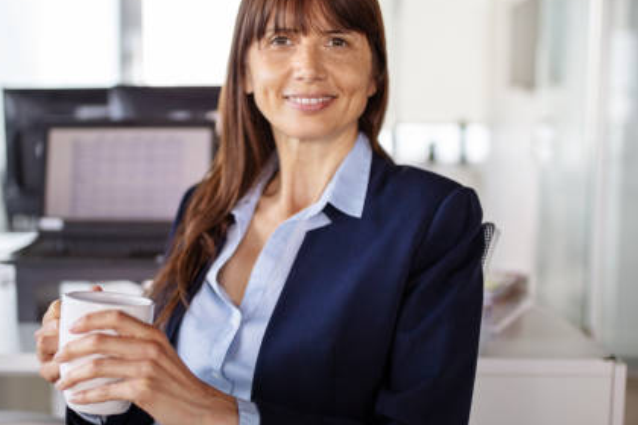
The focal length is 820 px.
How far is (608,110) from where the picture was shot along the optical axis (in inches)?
164

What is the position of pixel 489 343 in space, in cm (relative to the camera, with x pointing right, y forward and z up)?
(34, 164, -26)

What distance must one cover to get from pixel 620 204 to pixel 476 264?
3.38m

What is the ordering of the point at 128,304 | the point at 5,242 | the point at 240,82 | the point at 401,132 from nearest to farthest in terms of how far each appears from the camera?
1. the point at 128,304
2. the point at 240,82
3. the point at 5,242
4. the point at 401,132

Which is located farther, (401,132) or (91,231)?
(401,132)

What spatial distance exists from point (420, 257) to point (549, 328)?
2.76ft

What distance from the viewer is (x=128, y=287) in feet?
7.58

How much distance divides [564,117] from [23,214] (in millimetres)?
3024

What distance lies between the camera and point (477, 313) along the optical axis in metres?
1.05

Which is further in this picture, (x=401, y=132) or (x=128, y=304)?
(x=401, y=132)

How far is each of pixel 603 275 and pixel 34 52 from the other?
366 centimetres

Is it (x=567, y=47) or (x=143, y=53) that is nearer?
(x=567, y=47)

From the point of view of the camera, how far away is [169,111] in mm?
2302

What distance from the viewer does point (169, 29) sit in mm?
5321

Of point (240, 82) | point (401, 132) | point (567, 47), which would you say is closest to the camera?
point (240, 82)

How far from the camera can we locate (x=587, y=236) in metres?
4.24

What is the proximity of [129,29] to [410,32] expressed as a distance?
70.8 inches

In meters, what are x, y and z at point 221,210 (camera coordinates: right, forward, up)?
(-0.16, 1.33, 0.00)

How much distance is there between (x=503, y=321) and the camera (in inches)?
66.9

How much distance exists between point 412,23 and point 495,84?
68 centimetres

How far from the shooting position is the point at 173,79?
17.4 feet

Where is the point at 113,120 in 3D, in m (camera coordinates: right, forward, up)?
(-0.49, 1.92, 0.22)

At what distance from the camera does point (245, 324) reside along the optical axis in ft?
3.78
